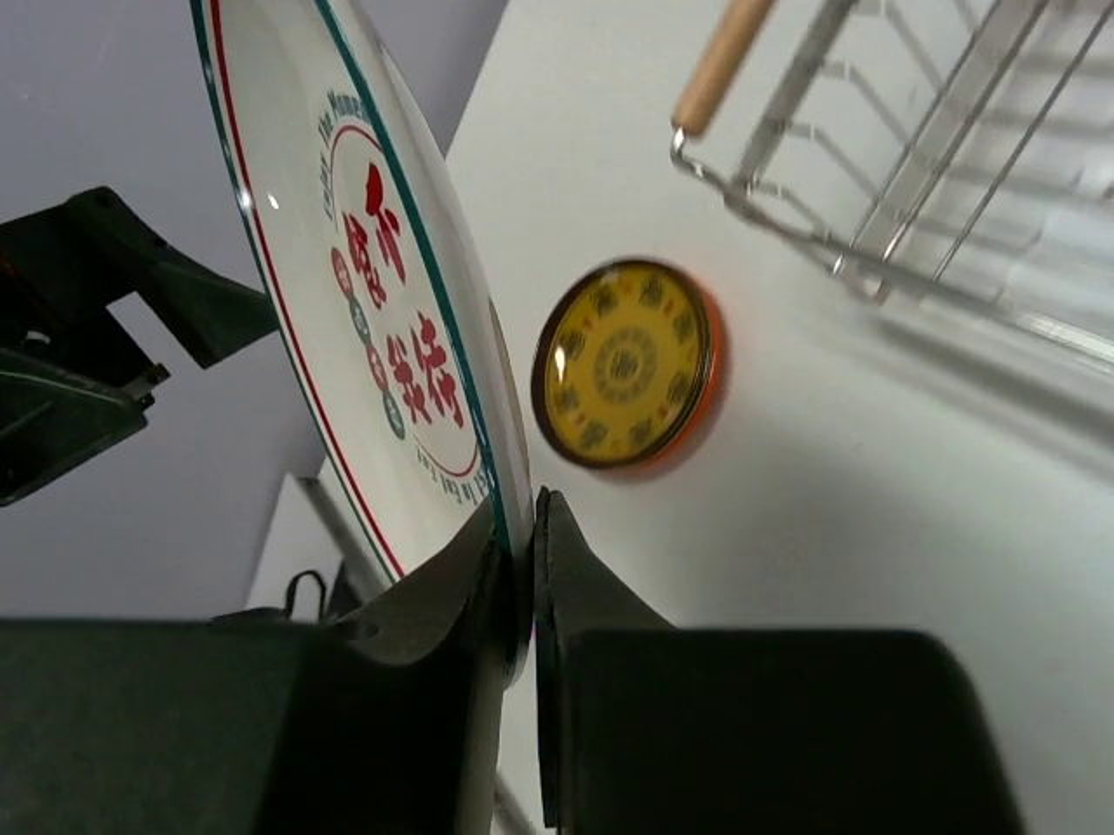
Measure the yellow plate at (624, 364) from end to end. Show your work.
Actual size ≈ 14.7 cm
Opposite edges: (607, 467), (644, 260)
Size in the image = sqrt((644 - 607)^2 + (467 - 260)^2) = 210 px
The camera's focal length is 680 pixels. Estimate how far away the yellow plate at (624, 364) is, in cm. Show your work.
Depth = focal length * actual size / size in the image = 680 * 14.7 / 210 = 47.6 cm
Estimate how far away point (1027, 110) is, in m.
0.307
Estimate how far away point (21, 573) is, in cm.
76.2
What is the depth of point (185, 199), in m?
0.691
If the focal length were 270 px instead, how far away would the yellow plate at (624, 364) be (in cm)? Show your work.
Depth = focal length * actual size / size in the image = 270 * 14.7 / 210 = 18.9 cm
